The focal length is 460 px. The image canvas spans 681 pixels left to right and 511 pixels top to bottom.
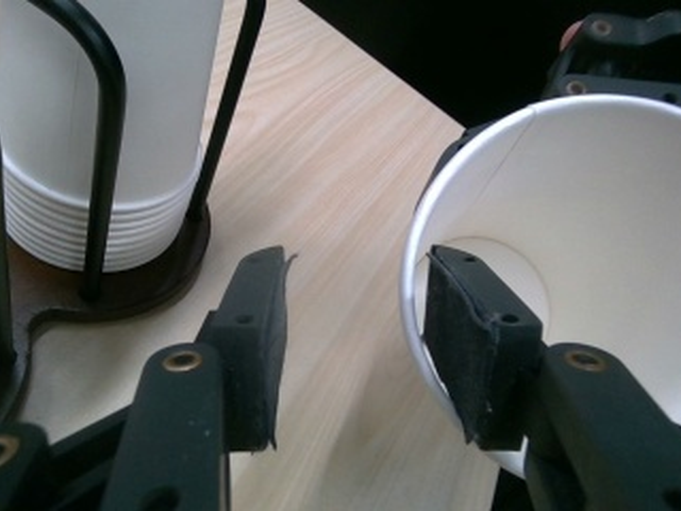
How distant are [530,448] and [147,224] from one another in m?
0.15

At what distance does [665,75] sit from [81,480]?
16.9cm

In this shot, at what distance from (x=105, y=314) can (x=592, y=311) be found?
179 millimetres

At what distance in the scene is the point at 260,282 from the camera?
90mm

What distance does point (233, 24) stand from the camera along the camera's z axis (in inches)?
14.66

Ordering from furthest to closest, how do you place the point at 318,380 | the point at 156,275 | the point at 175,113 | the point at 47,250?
the point at 318,380 → the point at 156,275 → the point at 47,250 → the point at 175,113

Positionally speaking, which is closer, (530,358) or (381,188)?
(530,358)

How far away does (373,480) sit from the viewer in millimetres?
204

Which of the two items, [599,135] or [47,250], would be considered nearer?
[599,135]

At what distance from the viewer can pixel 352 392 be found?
225mm

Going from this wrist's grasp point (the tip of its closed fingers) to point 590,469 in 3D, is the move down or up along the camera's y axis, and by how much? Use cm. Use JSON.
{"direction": "down", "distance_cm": 1.8}

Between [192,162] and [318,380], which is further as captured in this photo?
[318,380]

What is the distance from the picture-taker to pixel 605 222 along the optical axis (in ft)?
0.45

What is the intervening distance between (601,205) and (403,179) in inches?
8.86

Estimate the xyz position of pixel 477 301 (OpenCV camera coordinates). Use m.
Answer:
(0.024, 0.008, 0.082)

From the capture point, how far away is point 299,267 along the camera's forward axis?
0.26m

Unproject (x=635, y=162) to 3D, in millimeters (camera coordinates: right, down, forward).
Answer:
(73, -23, 119)

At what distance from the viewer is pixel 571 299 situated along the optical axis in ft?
0.52

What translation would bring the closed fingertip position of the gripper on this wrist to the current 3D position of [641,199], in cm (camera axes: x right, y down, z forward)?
(7.6, -2.2, 1.2)

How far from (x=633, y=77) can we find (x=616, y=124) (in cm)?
4.0

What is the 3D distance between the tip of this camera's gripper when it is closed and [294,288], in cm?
13.4

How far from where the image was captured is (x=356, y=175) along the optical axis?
1.078 ft

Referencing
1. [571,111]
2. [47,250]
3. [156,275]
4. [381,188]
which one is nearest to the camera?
[571,111]

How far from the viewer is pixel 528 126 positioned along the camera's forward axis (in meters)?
0.11

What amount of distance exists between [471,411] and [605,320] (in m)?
0.09

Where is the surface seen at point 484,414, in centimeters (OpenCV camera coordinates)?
(2.4, 2.7, 7.9)

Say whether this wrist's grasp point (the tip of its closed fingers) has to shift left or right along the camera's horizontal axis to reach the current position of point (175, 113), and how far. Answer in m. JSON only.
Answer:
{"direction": "left", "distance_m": 0.056}
